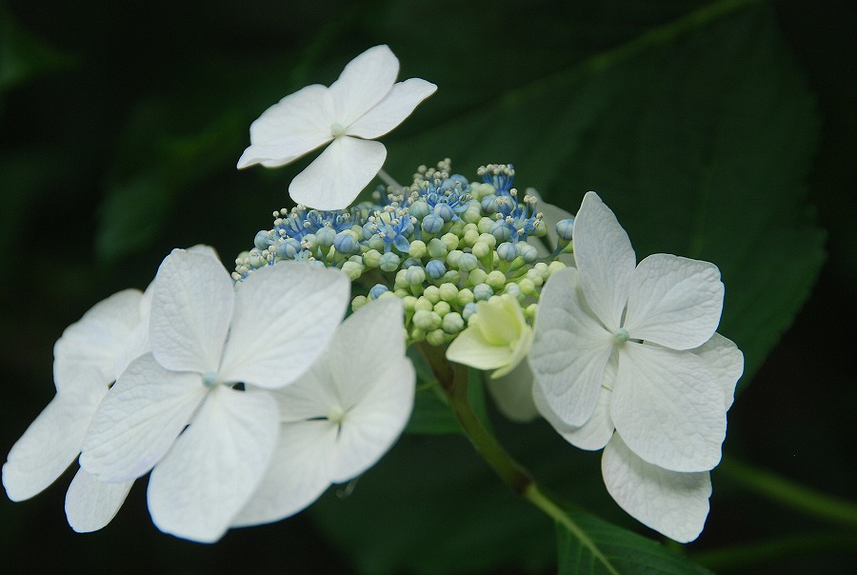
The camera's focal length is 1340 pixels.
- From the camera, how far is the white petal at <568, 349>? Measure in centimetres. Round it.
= 21
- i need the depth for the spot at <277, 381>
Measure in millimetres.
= 202
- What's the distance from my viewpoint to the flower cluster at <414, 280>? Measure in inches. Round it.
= 9
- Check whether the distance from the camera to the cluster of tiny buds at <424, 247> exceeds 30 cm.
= No.
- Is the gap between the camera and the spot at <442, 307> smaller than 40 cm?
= Yes.
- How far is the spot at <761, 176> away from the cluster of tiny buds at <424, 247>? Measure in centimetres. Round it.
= 10
